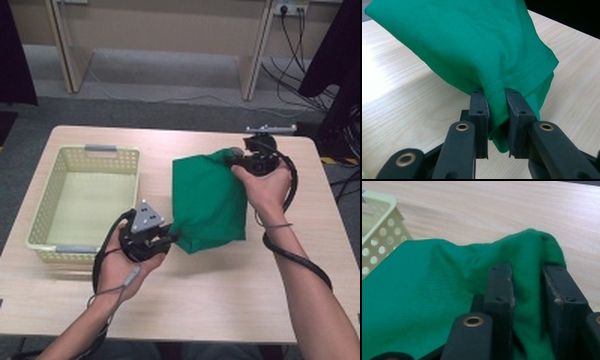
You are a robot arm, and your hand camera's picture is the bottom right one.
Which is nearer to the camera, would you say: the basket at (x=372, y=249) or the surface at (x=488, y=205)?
the basket at (x=372, y=249)
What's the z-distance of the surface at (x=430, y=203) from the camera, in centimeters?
Depth: 41.3 cm.
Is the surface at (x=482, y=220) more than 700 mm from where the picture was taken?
no
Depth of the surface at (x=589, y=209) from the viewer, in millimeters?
317 mm.
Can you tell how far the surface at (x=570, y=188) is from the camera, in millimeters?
Depth: 350 mm.
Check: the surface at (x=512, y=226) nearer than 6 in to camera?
no
